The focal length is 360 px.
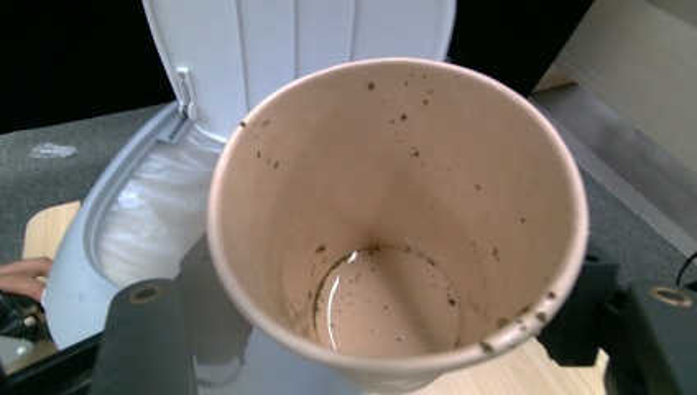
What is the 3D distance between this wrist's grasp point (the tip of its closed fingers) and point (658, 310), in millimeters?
69

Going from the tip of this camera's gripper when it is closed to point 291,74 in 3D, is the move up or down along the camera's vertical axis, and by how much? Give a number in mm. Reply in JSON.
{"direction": "up", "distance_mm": 81}

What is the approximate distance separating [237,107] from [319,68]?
0.066 meters

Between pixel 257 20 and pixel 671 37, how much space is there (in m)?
1.501

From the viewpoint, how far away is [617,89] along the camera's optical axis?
4.417 ft

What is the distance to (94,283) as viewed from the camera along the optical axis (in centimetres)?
16.1

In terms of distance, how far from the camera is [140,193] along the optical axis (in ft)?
0.728

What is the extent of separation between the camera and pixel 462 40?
1156 millimetres

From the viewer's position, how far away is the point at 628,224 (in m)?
1.291

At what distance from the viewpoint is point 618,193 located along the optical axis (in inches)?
55.72

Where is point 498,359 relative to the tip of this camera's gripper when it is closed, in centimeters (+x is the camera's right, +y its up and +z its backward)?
(15.8, -17.4, -28.1)

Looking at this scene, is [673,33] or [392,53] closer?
[392,53]

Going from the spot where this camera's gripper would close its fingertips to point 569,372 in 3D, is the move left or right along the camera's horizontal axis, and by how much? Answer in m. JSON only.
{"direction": "right", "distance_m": 0.234}

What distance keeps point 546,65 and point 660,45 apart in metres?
0.370

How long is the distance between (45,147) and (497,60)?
1.729 m

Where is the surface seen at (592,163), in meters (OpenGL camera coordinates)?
(1.042, 0.141, -1.510)

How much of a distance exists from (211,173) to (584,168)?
1.640 m

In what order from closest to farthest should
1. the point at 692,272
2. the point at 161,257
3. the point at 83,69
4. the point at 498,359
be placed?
the point at 161,257 → the point at 498,359 → the point at 83,69 → the point at 692,272

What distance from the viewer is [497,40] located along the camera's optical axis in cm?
113.7

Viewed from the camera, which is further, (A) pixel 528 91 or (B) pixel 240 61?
(A) pixel 528 91

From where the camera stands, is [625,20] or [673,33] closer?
[673,33]

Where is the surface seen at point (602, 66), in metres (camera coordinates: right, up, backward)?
(0.985, 0.504, -1.371)

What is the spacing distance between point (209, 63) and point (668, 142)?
1.584 metres

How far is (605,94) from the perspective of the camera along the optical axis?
4.569 ft

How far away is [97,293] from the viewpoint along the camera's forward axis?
0.159 meters

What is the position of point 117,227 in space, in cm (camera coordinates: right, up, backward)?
(-13.4, -1.8, -20.7)

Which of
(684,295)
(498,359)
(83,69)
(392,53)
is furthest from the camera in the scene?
(83,69)
